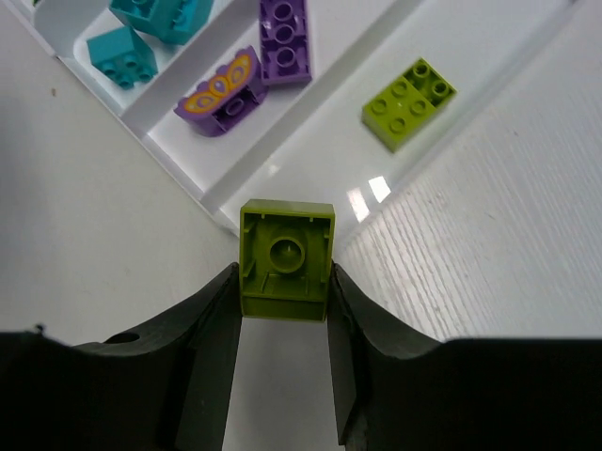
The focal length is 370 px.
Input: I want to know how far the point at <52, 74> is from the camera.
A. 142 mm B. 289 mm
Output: B
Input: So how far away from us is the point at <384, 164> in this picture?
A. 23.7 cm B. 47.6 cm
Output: A
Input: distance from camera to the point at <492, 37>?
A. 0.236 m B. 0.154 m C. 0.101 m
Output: A
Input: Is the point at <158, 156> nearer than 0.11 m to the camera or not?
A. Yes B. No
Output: B
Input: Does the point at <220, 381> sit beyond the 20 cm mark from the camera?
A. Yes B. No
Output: B
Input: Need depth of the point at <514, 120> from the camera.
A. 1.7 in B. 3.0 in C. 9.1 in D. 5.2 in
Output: C
